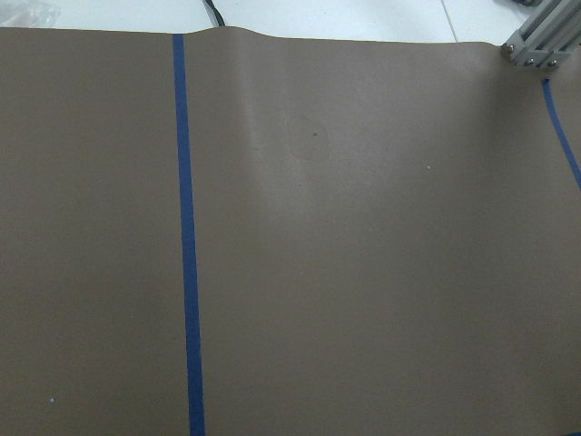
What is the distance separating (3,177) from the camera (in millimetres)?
326

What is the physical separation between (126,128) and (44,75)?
88mm

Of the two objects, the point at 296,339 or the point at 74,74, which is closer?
the point at 296,339

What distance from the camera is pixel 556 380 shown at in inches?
13.74

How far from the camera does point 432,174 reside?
403 mm

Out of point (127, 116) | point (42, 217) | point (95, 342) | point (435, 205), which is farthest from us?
point (435, 205)

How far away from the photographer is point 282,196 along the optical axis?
365mm

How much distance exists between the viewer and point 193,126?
37.4cm

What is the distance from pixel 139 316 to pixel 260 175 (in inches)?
5.95

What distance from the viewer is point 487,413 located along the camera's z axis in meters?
0.328

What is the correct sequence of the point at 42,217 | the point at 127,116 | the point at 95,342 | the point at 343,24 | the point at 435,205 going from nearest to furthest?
1. the point at 95,342
2. the point at 42,217
3. the point at 127,116
4. the point at 435,205
5. the point at 343,24

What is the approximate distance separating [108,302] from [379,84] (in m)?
0.324

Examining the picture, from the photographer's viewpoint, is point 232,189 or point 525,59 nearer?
point 232,189

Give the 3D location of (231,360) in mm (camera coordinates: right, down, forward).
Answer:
(-43, 103, 308)

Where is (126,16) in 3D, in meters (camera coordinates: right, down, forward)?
(-0.209, -0.259, 0.536)

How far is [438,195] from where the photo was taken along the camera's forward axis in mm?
396

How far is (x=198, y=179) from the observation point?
356mm

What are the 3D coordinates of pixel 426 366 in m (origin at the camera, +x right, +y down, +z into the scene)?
(0.107, 0.116, 0.333)

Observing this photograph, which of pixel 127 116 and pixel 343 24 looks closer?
pixel 127 116

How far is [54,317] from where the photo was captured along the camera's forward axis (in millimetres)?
297

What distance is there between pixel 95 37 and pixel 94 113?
0.274 feet

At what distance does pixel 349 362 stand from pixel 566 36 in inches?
16.16

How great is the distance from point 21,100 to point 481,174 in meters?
0.423
